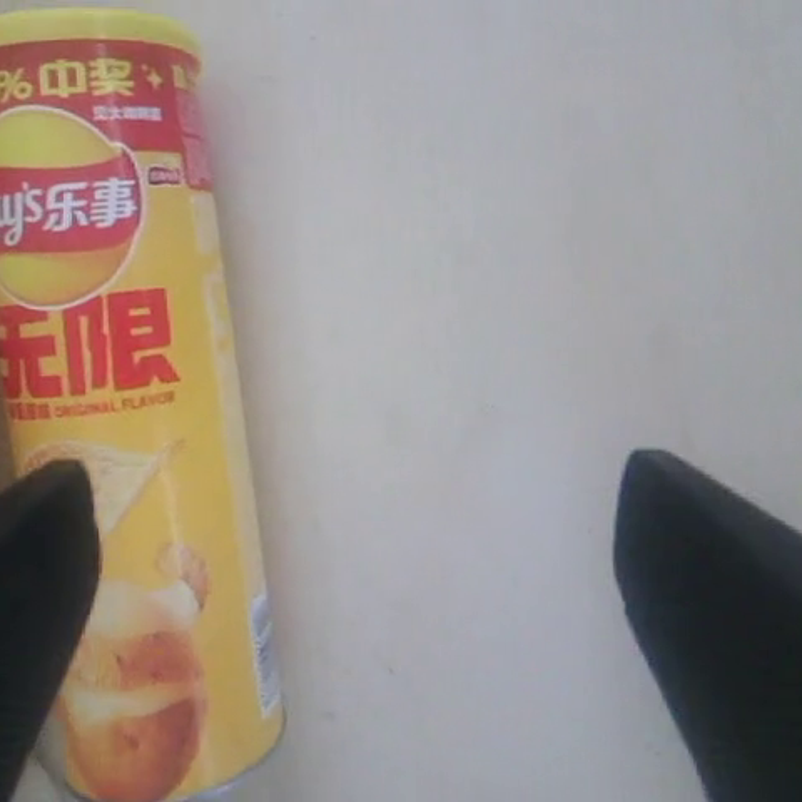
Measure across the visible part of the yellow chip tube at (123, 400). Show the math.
Actual size ≈ 6.1 cm
Endpoints: (11, 420), (238, 380)
Size in pixels = sqrt((238 - 11)^2 + (420 - 380)^2) = 230 px
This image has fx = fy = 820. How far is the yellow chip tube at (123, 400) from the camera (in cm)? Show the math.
Distance from the camera = focal length * actual size / size in pixels = 820 * 6.1 / 230 = 21.7 cm
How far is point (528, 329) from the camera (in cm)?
25.5
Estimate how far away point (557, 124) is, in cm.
24.7
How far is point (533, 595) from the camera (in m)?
0.26
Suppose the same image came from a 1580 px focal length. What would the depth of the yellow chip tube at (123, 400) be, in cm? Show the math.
Distance from the camera = focal length * actual size / size in pixels = 1580 * 6.1 / 230 = 41.9 cm
